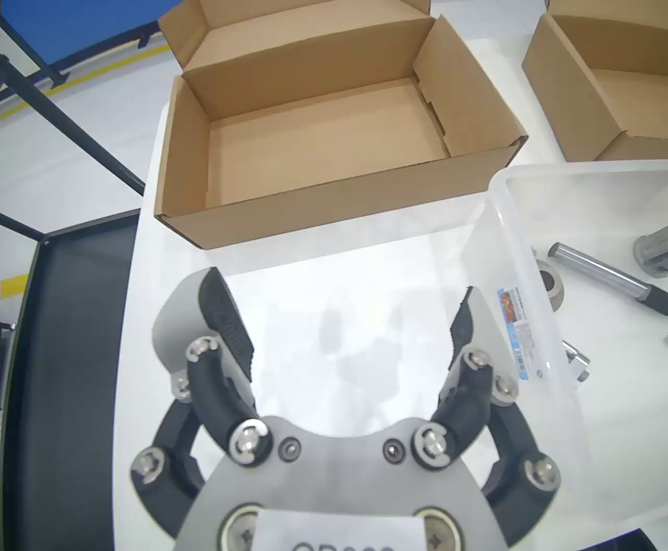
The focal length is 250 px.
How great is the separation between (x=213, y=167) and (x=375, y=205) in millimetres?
209

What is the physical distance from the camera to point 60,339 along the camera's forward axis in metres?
0.487

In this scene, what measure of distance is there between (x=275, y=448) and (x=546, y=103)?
0.435 metres

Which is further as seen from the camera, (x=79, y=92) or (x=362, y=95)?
(x=79, y=92)

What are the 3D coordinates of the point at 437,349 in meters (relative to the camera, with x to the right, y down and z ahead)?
(0.092, 0.062, 0.214)

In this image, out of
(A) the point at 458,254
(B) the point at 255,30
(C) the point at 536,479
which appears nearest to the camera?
(C) the point at 536,479

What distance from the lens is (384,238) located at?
0.254 meters

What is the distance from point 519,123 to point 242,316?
0.987ft

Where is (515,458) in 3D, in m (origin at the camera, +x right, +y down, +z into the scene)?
(0.053, 0.052, 0.067)

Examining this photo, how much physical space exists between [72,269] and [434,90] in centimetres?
79.4

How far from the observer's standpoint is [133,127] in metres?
1.256

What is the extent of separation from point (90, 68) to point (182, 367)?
2624 mm

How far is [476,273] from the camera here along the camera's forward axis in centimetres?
21.6

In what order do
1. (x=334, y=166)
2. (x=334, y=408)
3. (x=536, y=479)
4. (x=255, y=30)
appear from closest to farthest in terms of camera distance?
(x=536, y=479) < (x=334, y=408) < (x=334, y=166) < (x=255, y=30)

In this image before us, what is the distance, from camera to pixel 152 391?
22.5cm

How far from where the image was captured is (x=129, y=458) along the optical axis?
20.5cm

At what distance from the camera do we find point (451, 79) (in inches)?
10.18

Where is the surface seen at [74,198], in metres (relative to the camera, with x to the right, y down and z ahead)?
(-1.266, -0.390, 1.148)

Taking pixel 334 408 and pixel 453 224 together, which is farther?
pixel 453 224

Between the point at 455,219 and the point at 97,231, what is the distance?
77.5cm

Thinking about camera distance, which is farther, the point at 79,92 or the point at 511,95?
the point at 79,92

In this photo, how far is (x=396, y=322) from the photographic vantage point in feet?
0.740

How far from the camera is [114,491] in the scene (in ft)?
0.645
